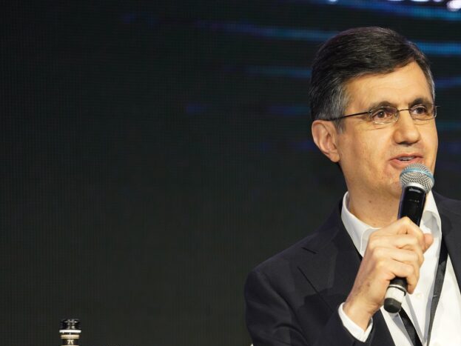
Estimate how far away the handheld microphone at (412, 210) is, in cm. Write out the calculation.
Opposite edges: (417, 163), (397, 313)
Physical size parallel to the image plane ≈ 22.2 cm
Size in the image = √((417 - 397)² + (313 - 163)²) = 151 px
Focal length ≈ 5250 px
Distance = focal length · physical size / size in the image = 5250 · 22.2 / 151 = 771.9 cm
